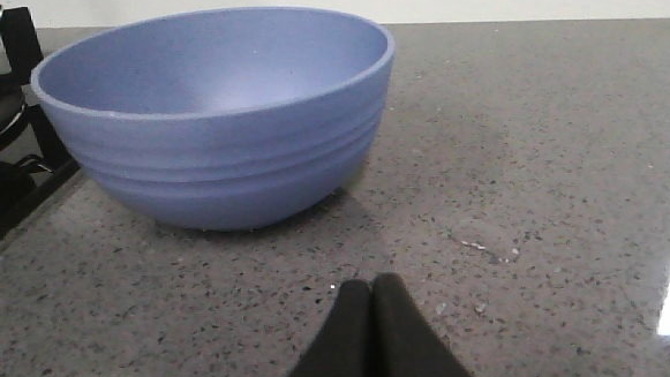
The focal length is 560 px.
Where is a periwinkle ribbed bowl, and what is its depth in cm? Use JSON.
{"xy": [213, 119], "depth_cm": 18.1}
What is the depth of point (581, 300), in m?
0.207
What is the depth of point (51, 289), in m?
0.222
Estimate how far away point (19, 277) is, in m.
0.230
